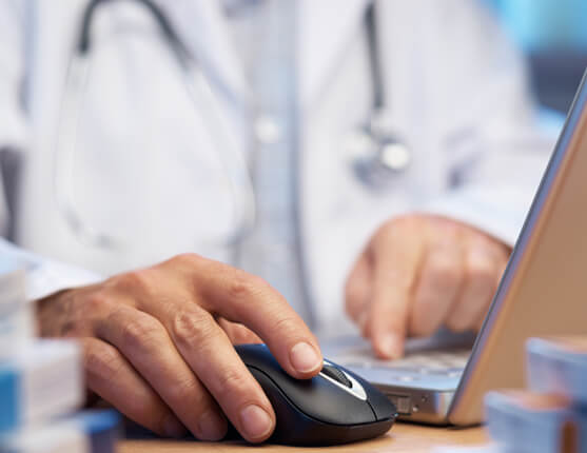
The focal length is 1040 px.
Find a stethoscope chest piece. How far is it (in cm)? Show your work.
Location: (377, 155)
Endpoints: (365, 124), (391, 186)
Span in the image = sqrt((391 - 365)**2 + (186 - 124)**2) = 67 px
Actual span ~ 5.4 cm
Distance from the camera = focal length * actual span / span in the image = 1040 * 5.4 / 67 = 83.8 cm
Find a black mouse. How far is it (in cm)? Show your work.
Location: (319, 401)
Endpoints: (235, 347), (389, 427)
Span in the image = sqrt((389 - 235)**2 + (427 - 347)**2) = 174 px
Actual span ~ 7.1 cm
Distance from the camera = focal length * actual span / span in the image = 1040 * 7.1 / 174 = 42.4 cm
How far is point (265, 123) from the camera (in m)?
0.835
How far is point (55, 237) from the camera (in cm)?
79.2
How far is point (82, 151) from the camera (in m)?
0.804
